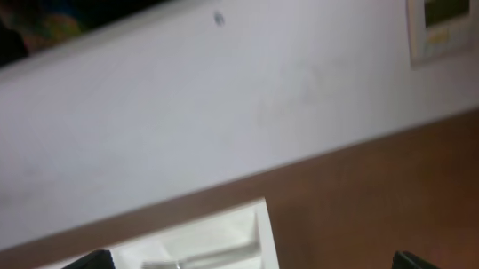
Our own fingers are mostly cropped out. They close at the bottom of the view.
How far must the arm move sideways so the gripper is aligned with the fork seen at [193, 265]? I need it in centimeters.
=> left 9.0
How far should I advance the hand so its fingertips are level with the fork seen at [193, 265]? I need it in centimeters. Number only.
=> 27.2
